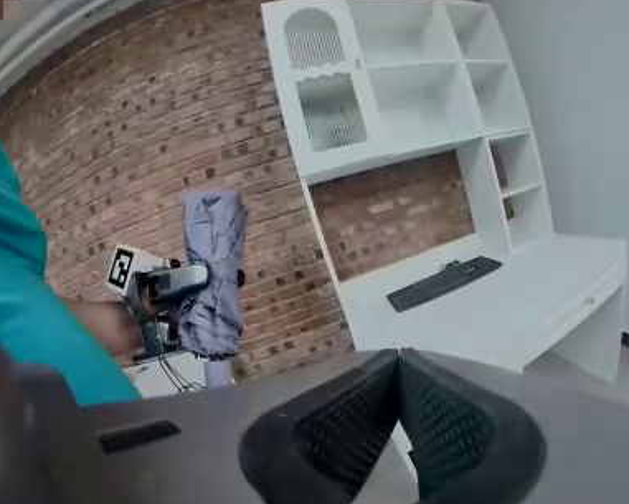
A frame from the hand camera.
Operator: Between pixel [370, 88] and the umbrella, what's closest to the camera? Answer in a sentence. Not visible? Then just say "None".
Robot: In this photo, of pixel [370, 88] and the umbrella, the one closer to the camera is the umbrella.
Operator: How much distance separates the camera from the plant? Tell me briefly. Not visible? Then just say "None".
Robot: None
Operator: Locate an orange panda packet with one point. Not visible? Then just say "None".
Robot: None
